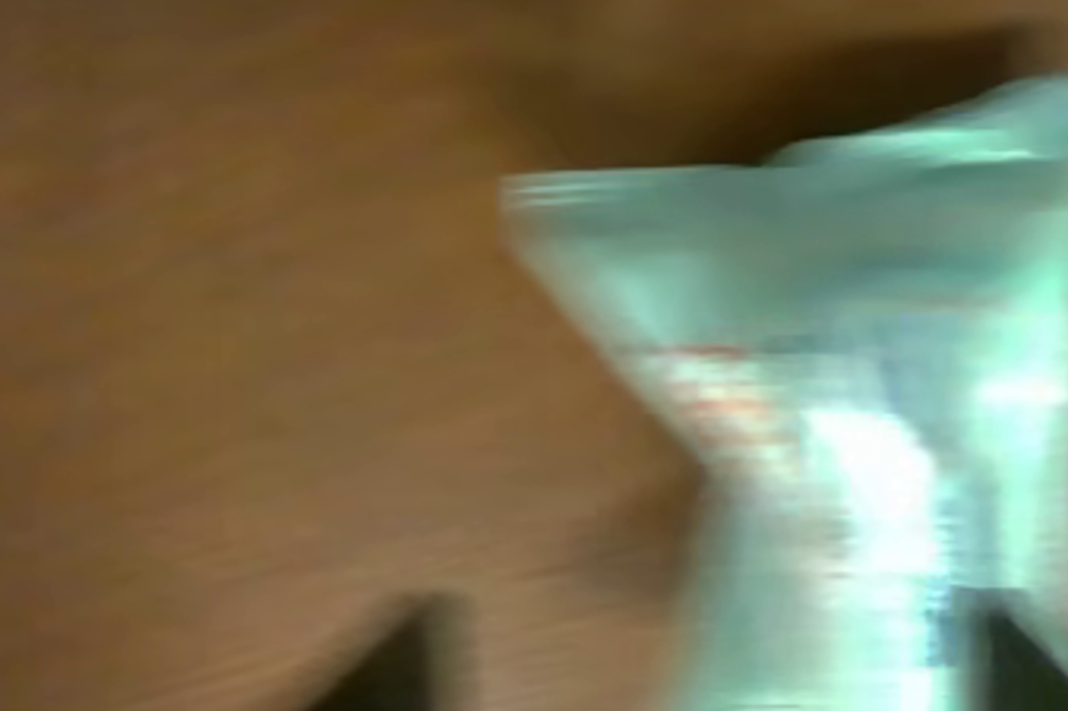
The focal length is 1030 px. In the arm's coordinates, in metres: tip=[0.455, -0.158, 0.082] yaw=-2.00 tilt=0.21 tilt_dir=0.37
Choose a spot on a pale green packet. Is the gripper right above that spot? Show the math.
Pale green packet: at (848, 301)
Going straight down, the gripper lands at: (763, 359)
Offset right in the image ≈ 0.013 m
Offset up in the image ≈ 0.010 m
Image right, in the arm's axes = (cos(yaw), sin(yaw)) = (cos(-2.00), sin(-2.00)) = (-0.416, -0.909)
Image up, in the arm's axes = (-sin(yaw), cos(yaw)) = (0.909, -0.416)
Move = offset right · image right + offset up · image up = 0.013 · (-0.416, -0.909) + 0.010 · (0.909, -0.416) = (0.004, -0.016) m
Goal = tip + move = (0.455, -0.158) + (0.004, -0.016) = (0.459, -0.174) m
Distance to move = √(0.004² + (-0.016)²) = 0.016 m
Lined up (within 0.02 m)? 0.016 < 0.02, so yes
